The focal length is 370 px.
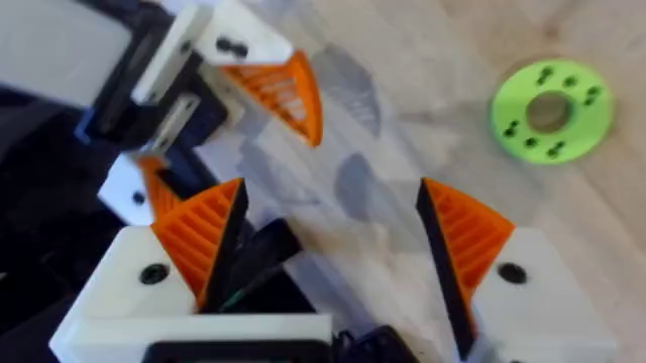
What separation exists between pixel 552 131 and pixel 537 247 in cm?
23.7

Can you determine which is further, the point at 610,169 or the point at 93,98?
the point at 610,169

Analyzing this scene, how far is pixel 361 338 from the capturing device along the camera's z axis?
419 mm

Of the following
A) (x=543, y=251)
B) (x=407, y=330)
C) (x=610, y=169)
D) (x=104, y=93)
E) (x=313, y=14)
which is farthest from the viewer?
(x=407, y=330)

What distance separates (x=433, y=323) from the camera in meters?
0.40

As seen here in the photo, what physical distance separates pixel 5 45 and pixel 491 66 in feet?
1.13

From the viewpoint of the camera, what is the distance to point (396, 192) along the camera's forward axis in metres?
0.38

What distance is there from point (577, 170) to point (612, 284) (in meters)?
0.11

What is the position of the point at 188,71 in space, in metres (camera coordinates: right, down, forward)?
(-0.092, -0.070, 0.244)

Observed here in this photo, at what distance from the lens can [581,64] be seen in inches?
12.29

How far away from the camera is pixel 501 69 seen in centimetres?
33.2

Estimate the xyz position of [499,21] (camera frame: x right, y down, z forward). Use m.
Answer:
(0.152, -0.137, 0.325)

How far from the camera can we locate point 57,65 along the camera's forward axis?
0.664 ft

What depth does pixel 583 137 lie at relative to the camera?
11.99 inches

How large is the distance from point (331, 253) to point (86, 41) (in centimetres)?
30.4

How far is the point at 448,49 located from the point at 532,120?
0.10 meters

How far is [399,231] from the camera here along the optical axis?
390 mm

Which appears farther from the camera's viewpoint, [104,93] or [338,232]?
[338,232]

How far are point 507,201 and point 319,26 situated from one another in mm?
252

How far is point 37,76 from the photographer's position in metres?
0.20

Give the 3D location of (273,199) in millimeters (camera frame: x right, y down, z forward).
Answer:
(-63, 27, 431)

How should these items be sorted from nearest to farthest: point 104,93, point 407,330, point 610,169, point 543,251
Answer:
point 543,251
point 104,93
point 610,169
point 407,330

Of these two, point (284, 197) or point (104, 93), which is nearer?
point (104, 93)
